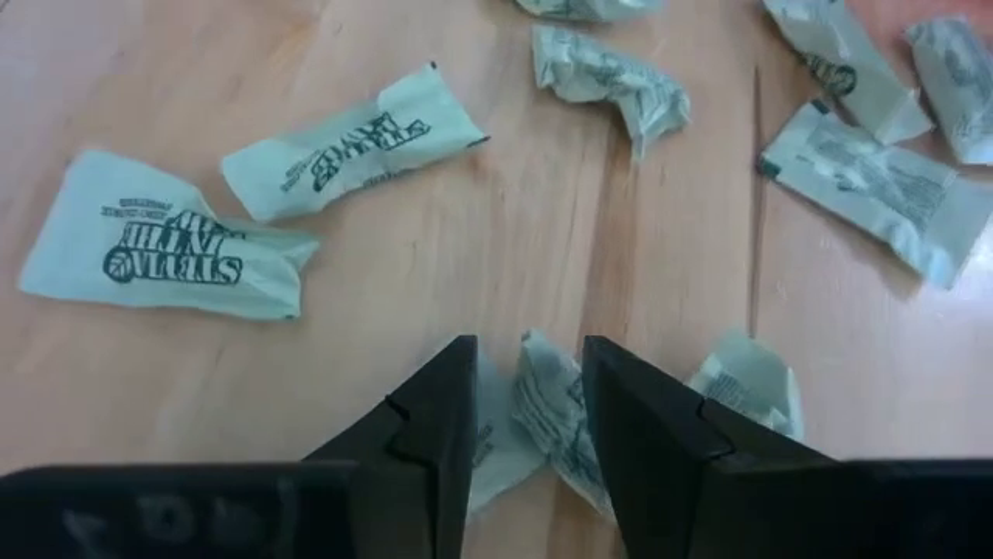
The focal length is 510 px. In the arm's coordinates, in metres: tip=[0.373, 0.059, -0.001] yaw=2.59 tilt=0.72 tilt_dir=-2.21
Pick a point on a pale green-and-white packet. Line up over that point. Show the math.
Pale green-and-white packet: at (587, 72)
Going straight down, the gripper lands at: (536, 369)
Gap right in the picture ≈ 0.014 m
Gap up in the picture ≈ 0.077 m
Picture right, in the arm's axes = (cos(yaw), sin(yaw)) = (cos(2.59), sin(2.59)) = (-0.852, 0.524)
Picture up, in the arm's axes = (-sin(yaw), cos(yaw)) = (-0.524, -0.852)
Move = gap right × picture right + gap up × picture up = 0.014 × (-0.852, 0.524) + 0.077 × (-0.524, -0.852) = (-0.052, -0.058) m
New position = tip + move = (0.373, 0.059) + (-0.052, -0.058) = (0.321, 0.001) m
Distance to move = √((-0.052)² + (-0.058)²) = 0.078 m
Lined up already (within 0.02 m)? 0.078 ≥ 0.02, so no
